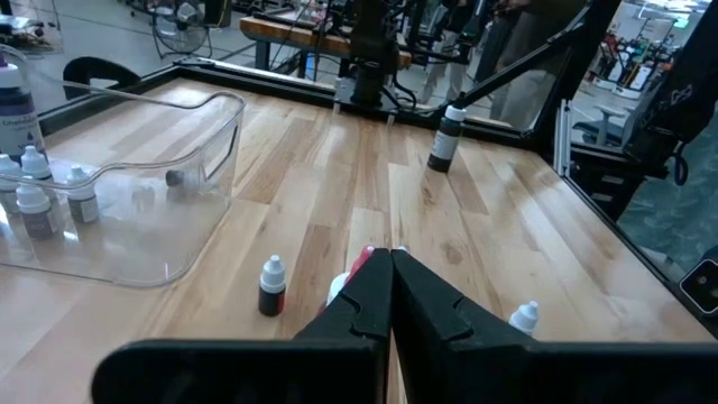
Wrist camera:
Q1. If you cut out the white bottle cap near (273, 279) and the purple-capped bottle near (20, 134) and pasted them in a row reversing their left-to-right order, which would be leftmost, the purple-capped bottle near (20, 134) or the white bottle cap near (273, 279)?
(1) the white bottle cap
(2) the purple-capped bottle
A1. (1)

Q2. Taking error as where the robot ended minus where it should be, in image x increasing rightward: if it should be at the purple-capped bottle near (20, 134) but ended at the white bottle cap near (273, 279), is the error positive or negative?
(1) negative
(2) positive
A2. (2)

